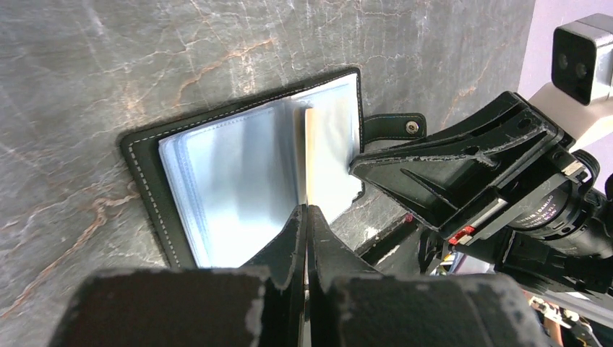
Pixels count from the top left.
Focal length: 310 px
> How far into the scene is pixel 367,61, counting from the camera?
23.0 cm or so.
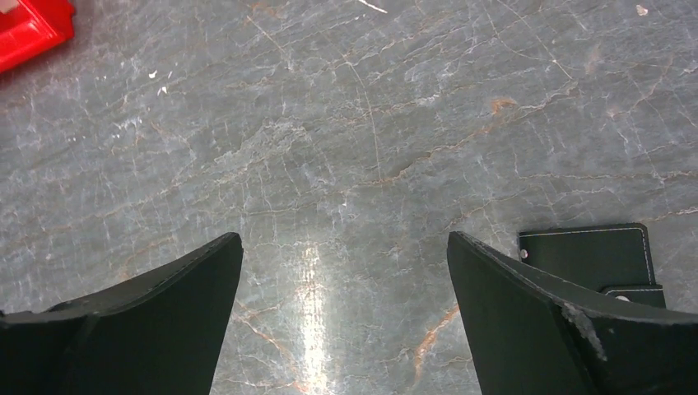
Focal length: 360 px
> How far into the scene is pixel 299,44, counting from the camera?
34.2 cm or so.
